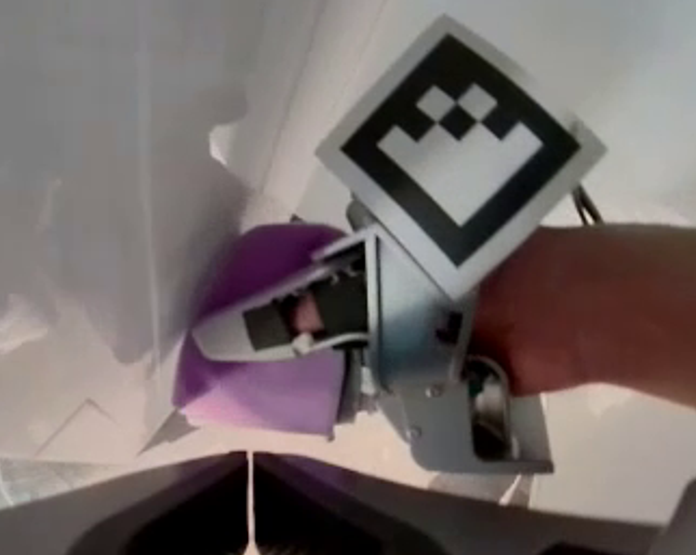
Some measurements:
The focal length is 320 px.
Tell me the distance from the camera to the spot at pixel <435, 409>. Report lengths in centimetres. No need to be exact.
The z-distance from the camera to the spot at pixel <435, 409> is 15 cm.
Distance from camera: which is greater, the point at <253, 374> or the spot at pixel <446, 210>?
Between the point at <253, 374> and the spot at pixel <446, 210>, the greater distance from the camera belongs to the point at <253, 374>.
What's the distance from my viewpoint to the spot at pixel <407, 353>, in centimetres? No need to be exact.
The range from the camera to the spot at pixel <407, 353> is 13 cm.
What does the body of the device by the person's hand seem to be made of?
Grey metal, by the look of it.
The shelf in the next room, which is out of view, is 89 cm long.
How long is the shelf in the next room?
The shelf in the next room is 89 cm long.
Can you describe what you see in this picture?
A bare arm reaches in from the right to a metal gripper device with a black-and-white square marker on it, next to a purple object among pale surfaces.
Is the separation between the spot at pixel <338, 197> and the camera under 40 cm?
no
